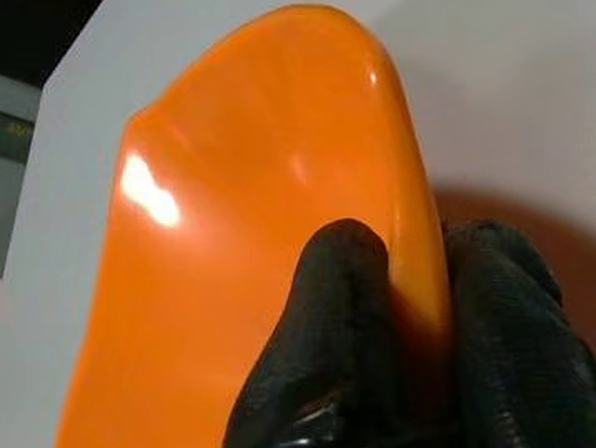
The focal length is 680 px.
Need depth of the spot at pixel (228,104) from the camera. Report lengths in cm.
About 17.4 centimetres
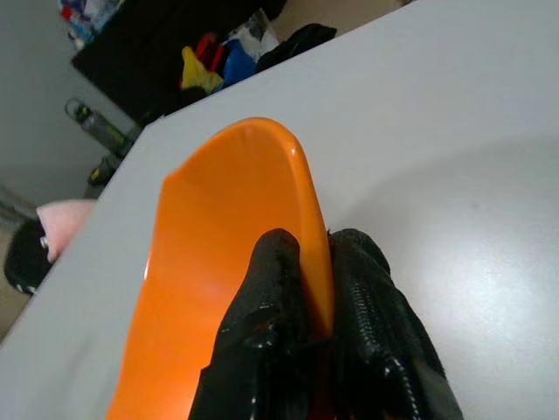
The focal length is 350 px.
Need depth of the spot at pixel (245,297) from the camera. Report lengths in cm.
About 6.7 centimetres
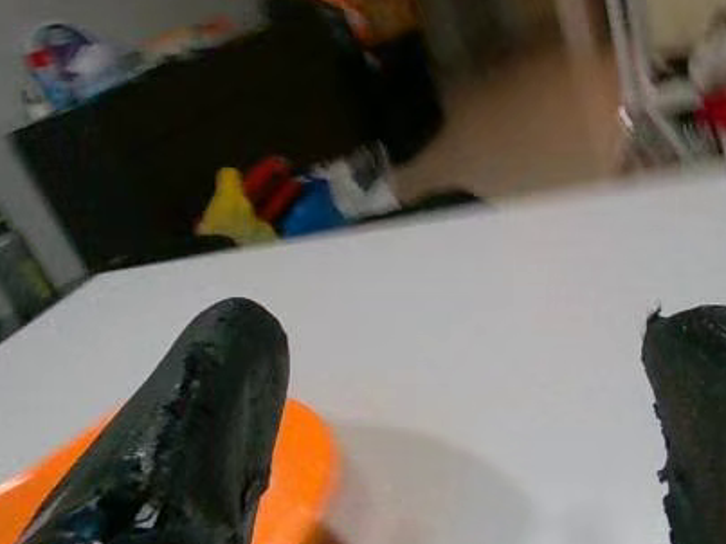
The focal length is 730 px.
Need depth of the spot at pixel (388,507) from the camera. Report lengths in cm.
About 31.4 centimetres
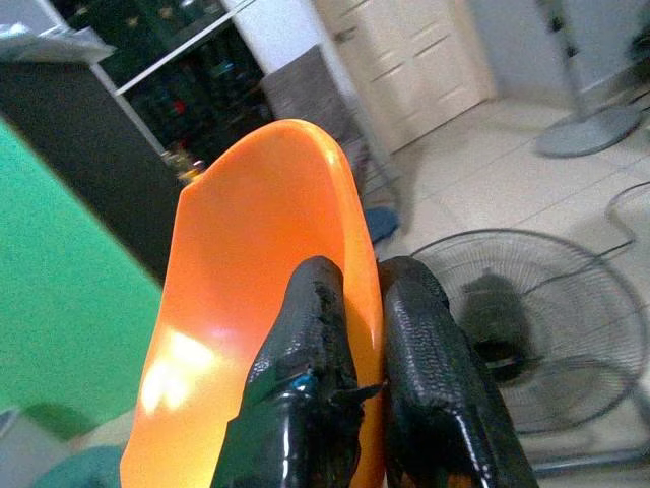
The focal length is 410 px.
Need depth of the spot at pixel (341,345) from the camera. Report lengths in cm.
About 6.6 centimetres
